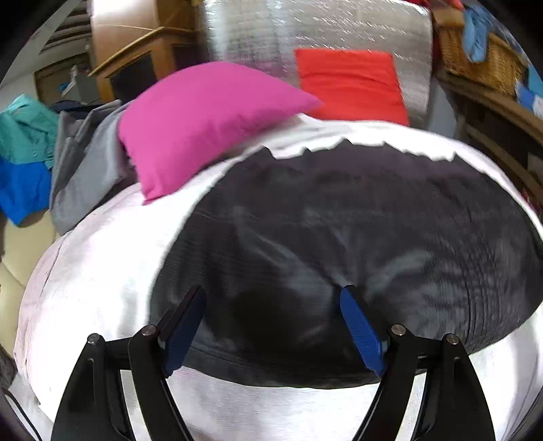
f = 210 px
Prompt: The point at column 393, row 98 is further than the point at column 244, row 368 by how much?
Response: 425 mm.

Prompt: How far does the camera sit from the point at column 349, row 354?
Response: 94 mm.

Prompt: Distance of the point at column 196, row 168 from camera < 500 mm? (yes/no)
Response: Yes.

Prompt: how far away is the point at column 283, row 91 from the camera in this shot
Response: 346 mm.

